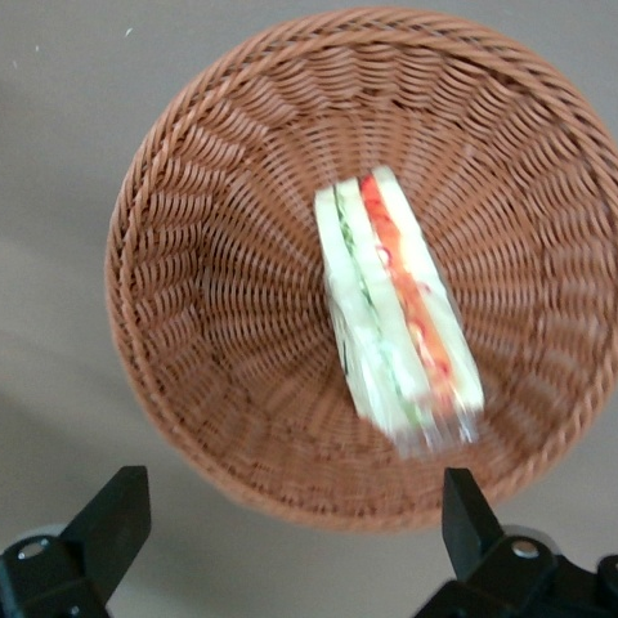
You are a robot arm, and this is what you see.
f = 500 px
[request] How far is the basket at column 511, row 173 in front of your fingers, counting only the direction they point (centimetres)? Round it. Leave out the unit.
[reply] 15
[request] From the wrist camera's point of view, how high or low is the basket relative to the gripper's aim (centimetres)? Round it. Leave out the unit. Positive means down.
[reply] -11
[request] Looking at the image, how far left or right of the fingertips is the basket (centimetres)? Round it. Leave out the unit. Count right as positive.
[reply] 12
